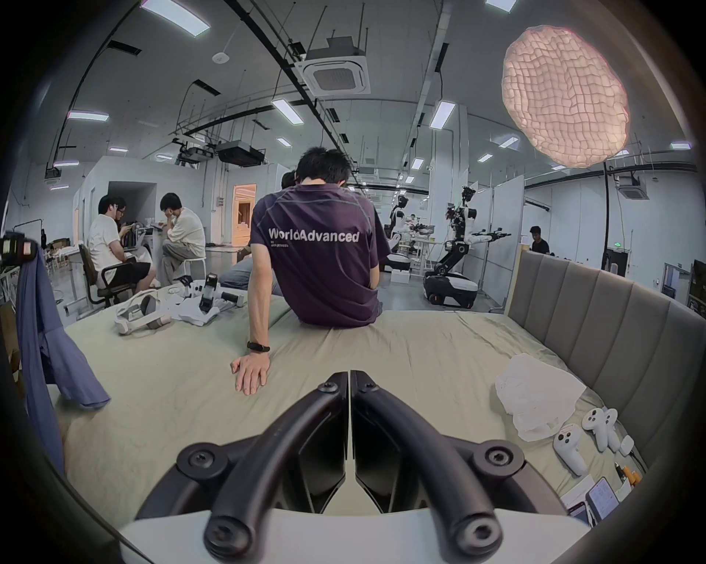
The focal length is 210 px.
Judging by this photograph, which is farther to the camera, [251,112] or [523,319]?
[251,112]

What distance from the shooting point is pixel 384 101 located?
457.6cm

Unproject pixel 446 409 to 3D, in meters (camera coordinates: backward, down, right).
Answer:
(-0.378, 0.281, 0.207)

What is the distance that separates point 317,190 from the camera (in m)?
0.585

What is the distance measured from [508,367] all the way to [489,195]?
3427 mm

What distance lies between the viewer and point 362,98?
458.4 centimetres

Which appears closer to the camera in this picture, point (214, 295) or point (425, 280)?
point (214, 295)

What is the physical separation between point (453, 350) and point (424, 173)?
7371 mm

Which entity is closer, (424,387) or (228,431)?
(228,431)

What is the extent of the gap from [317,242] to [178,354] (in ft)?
1.753

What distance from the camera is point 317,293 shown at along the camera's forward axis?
0.660 m

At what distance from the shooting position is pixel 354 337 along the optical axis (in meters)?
0.683

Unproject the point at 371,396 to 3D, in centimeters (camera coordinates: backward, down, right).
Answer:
(-7.6, 4.6, 0.8)

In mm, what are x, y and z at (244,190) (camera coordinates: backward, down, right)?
(-6396, -3333, -3905)

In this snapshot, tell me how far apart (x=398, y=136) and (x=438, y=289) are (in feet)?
20.274

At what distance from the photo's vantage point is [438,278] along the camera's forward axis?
2417mm

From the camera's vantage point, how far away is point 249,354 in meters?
0.516

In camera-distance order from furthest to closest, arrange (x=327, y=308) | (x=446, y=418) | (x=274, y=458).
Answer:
(x=327, y=308), (x=446, y=418), (x=274, y=458)

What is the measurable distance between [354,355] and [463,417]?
34.0 cm

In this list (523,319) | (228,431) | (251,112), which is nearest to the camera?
(228,431)

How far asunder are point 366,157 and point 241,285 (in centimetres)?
774.7

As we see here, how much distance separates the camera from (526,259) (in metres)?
0.771

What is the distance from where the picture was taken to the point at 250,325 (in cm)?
54.7
